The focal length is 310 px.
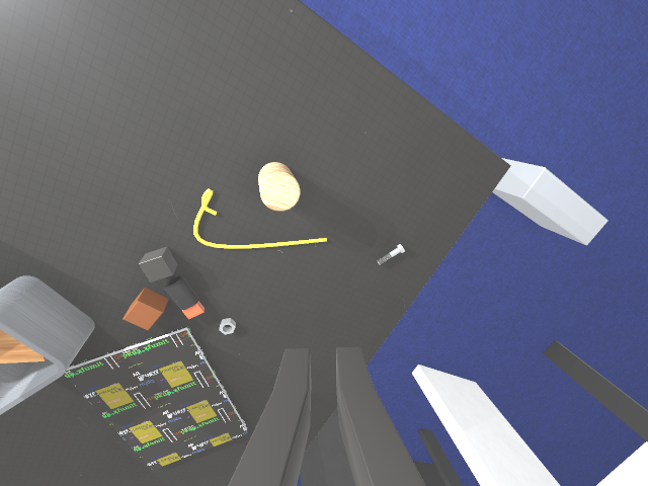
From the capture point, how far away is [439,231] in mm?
451

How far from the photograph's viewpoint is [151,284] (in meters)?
0.385

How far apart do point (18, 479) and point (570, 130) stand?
1.996 m

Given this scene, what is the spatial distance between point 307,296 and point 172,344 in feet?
0.633

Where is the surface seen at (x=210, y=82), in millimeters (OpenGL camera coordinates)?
(-116, 163, -313)

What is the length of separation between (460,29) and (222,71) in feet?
3.752

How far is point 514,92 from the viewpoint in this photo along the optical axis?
1.238 m

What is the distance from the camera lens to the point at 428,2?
1039 mm

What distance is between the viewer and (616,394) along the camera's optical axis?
5.368ft

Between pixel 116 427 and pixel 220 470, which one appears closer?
pixel 116 427

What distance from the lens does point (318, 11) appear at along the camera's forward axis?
980 mm

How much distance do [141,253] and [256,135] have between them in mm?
197

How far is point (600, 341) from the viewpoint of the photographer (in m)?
2.106

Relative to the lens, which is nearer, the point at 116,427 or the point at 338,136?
the point at 338,136

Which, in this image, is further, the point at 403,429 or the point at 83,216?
the point at 403,429

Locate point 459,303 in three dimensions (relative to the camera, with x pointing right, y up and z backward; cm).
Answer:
(72.7, -32.4, -165.1)

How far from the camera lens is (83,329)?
368 mm
